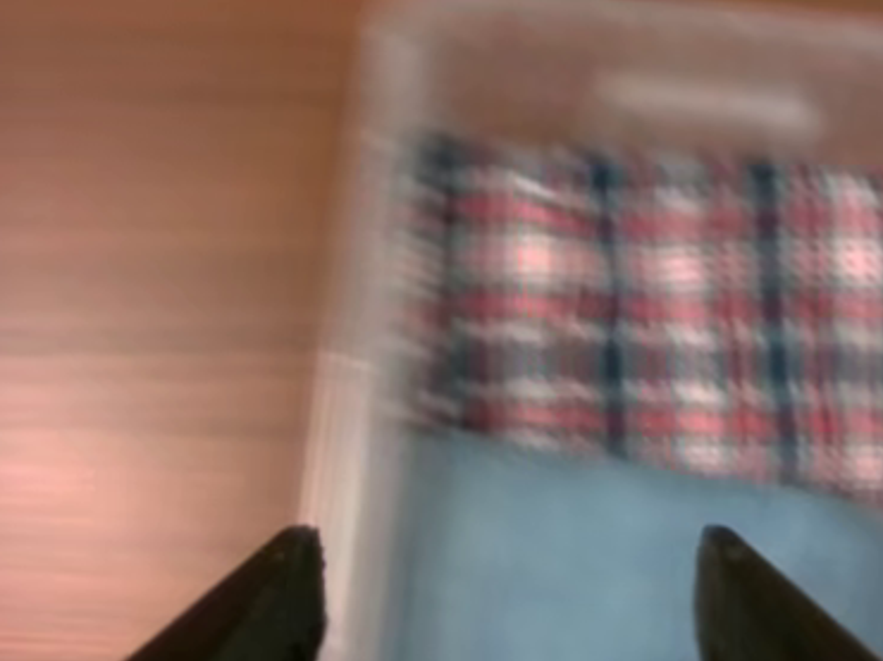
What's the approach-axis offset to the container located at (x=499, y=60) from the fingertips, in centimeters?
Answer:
about 26.0cm
